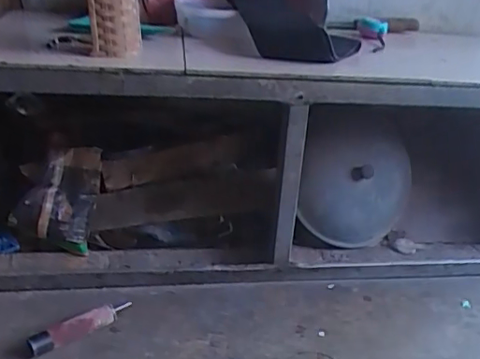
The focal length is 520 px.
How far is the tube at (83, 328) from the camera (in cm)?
83.6
